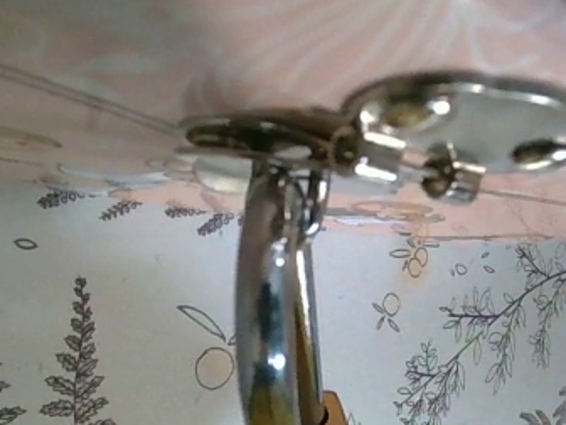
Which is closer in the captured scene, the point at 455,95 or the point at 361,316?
the point at 455,95

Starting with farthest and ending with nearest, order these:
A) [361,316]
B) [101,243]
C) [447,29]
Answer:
[361,316] > [101,243] > [447,29]

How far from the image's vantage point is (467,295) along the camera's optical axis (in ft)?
0.578

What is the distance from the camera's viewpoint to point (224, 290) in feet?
0.405

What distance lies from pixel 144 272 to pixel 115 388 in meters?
0.020

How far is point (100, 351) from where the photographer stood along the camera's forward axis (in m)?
0.106

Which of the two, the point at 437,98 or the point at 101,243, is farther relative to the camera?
the point at 101,243

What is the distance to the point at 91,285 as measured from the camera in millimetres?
106

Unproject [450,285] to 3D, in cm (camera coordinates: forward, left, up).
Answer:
(17.2, -4.4, -2.0)

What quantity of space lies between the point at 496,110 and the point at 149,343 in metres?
0.078

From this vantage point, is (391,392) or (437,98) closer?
(437,98)

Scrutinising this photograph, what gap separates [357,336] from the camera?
147 mm

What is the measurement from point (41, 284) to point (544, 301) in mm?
160

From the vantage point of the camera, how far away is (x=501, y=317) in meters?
0.187

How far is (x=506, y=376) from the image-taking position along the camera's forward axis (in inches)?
7.34

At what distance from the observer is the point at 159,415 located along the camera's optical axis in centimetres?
11.2

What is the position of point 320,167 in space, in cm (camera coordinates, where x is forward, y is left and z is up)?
(6.7, -0.4, 0.4)

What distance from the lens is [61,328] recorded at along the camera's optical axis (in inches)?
4.03

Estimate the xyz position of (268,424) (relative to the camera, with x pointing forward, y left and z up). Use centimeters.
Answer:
(6.5, 0.1, -2.2)

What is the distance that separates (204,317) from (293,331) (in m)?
0.056

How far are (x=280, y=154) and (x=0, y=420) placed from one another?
0.204 feet

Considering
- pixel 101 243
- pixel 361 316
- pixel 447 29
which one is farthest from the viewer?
pixel 361 316
